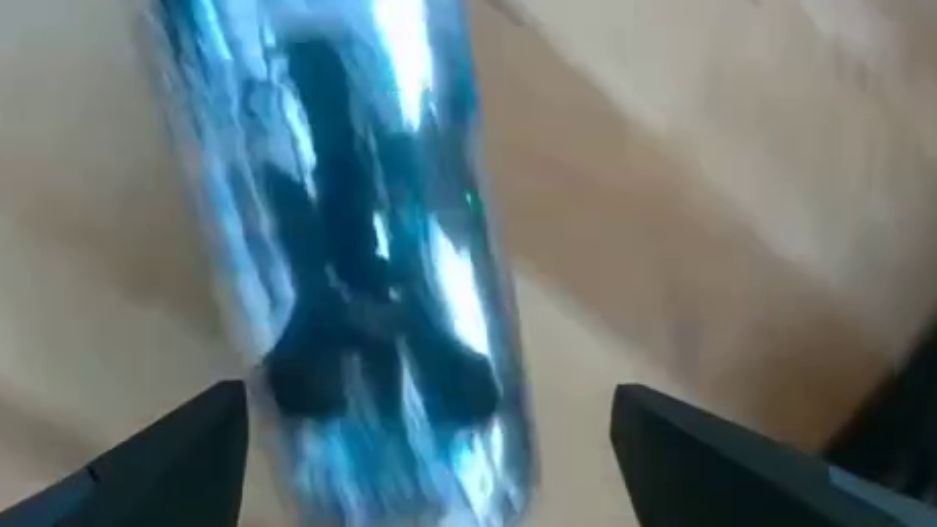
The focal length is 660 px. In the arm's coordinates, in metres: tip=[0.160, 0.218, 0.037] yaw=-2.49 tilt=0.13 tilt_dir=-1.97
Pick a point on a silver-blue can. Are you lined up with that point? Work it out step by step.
Silver-blue can: pixel (331, 235)
Where the gripper would land: (448, 409)
Gap right in the image ≈ -0.018 m
Gap up in the image ≈ 0.030 m
Image right, in the arm's axes = (cos(yaw), sin(yaw)) = (cos(-2.49), sin(-2.49)) = (-0.795, -0.606)
Image up, in the arm's axes = (-sin(yaw), cos(yaw)) = (0.606, -0.795)
Move = gap right · image right + gap up · image up = -0.018 · (-0.795, -0.606) + 0.030 · (0.606, -0.795) = (0.032, -0.013) m
Target = tip + move = (0.160, 0.218) + (0.032, -0.013) = (0.192, 0.205) m
Length of the move = √(0.032² + (-0.013)²) = 0.035 m
Lined up (within 0.02 m)? 0.035 ≥ 0.02, so no
